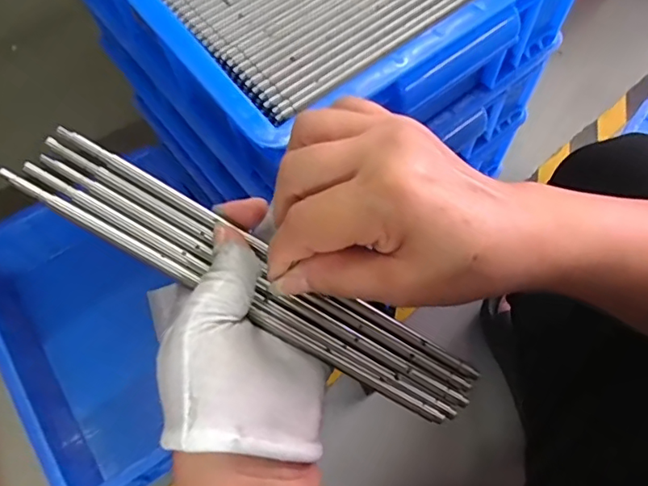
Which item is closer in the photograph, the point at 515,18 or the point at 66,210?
the point at 66,210

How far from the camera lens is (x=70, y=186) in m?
0.28

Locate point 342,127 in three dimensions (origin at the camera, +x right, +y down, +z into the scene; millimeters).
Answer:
(9, -52, 242)

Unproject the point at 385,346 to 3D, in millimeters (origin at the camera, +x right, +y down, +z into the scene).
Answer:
(33, 56, 285)

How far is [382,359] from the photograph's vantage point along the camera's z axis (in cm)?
28.3

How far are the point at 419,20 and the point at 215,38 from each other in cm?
15.2

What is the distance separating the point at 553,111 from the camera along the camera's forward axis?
99.3cm

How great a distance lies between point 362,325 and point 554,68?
891mm

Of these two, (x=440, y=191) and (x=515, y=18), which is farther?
(x=515, y=18)

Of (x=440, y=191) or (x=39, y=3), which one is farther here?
(x=39, y=3)

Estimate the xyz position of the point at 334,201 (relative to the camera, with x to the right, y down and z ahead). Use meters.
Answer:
(0.004, -0.017, 0.217)

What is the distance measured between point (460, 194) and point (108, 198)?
0.17 m

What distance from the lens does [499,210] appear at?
8.91 inches

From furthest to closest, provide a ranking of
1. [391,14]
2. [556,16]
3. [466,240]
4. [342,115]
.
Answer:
[556,16]
[391,14]
[342,115]
[466,240]

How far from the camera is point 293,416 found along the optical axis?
0.781 feet

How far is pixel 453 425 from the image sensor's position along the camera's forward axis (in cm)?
73.5

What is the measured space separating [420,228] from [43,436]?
622 millimetres

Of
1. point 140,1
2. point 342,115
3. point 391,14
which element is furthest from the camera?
point 391,14

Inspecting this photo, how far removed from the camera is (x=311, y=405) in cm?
24.7

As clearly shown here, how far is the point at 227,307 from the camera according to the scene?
0.25 m

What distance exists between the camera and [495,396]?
2.506ft

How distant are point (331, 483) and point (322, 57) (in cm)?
54.8

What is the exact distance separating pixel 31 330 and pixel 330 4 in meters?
0.64
